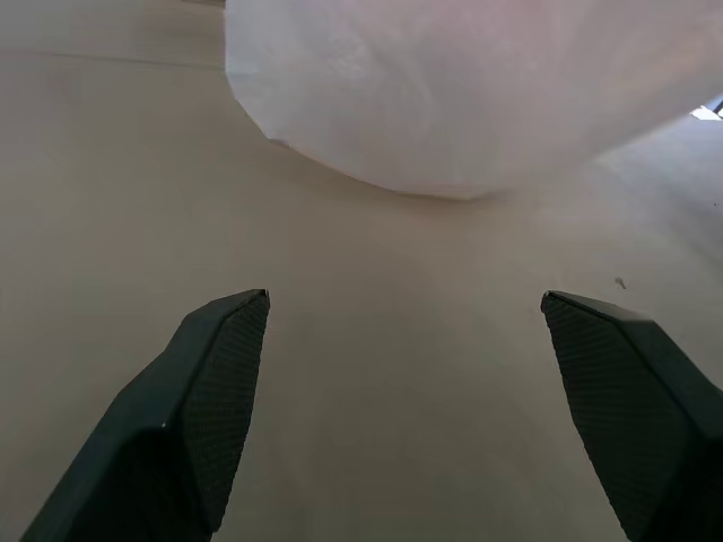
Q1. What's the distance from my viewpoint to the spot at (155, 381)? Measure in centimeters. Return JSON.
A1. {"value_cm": 6.3}

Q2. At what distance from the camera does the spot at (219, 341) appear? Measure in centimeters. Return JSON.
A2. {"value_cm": 7.2}

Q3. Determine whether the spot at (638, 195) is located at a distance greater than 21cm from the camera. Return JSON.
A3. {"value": true}

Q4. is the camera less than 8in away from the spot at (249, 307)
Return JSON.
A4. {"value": true}

